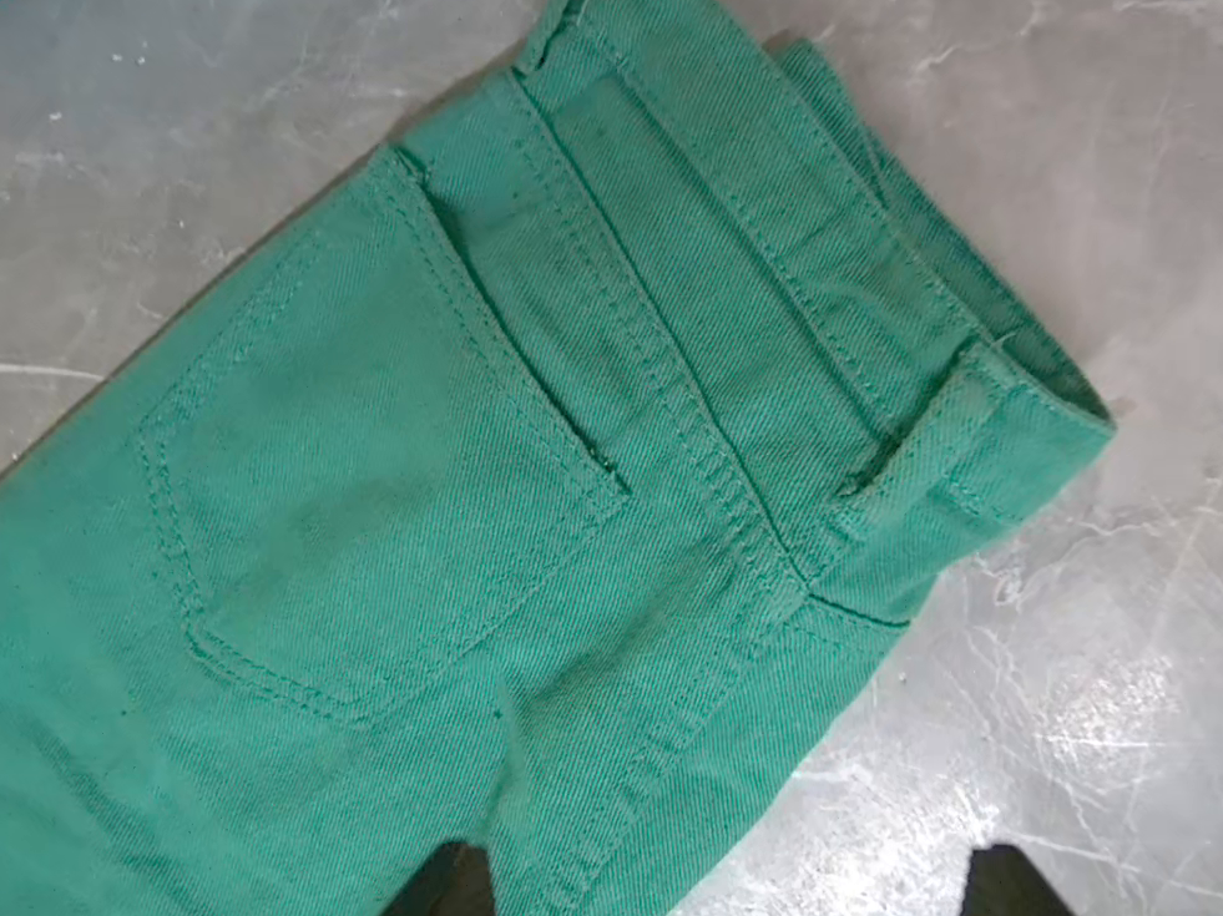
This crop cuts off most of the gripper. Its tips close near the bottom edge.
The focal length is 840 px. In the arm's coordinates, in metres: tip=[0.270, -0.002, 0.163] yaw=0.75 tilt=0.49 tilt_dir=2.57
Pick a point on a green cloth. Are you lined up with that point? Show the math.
Green cloth: at (483, 542)
Going straight down, the gripper lands at: (767, 615)
Gap right in the picture ≈ -0.088 m
Gap up in the picture ≈ 0.012 m
Picture right, in the arm's axes = (cos(yaw), sin(yaw)) = (cos(0.75), sin(0.75)) = (0.732, 0.682)
Picture up, in the arm's axes = (-sin(yaw), cos(yaw)) = (-0.682, 0.732)
Move = gap right · picture right + gap up · picture up = -0.088 · (0.732, 0.682) + 0.012 · (-0.682, 0.732) = (-0.073, -0.051) m
New position = tip + move = (0.270, -0.002) + (-0.073, -0.051) = (0.197, -0.053) m
Length of the move = √((-0.073)² + (-0.051)²) = 0.089 m
Lined up (within 0.02 m)? 0.089 ≥ 0.02, so no
